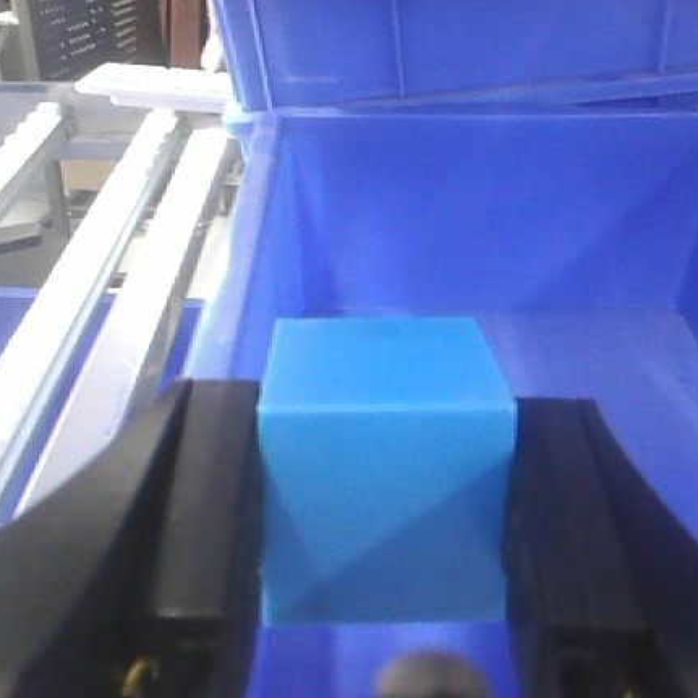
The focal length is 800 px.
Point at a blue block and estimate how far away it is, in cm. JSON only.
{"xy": [383, 472], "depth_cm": 10.8}
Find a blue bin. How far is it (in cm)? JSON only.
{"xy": [642, 243], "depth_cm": 61.9}
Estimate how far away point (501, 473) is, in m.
0.107
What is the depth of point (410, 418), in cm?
10.5
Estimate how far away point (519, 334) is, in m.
0.624
